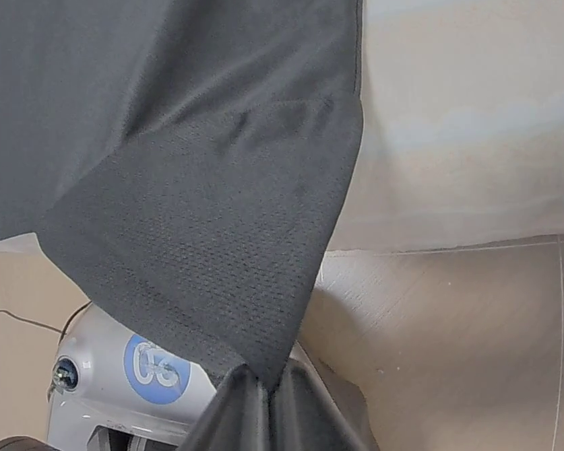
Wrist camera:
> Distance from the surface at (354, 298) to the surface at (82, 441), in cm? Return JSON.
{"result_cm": 48.4}
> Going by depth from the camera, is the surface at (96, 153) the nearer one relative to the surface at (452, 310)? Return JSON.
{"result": true}
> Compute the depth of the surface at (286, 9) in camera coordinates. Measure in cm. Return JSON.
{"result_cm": 18.6}
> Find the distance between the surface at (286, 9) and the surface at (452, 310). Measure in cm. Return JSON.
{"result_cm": 51.4}
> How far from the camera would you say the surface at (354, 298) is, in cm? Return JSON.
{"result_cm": 58.3}
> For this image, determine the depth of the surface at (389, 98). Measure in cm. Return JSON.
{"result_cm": 17.4}
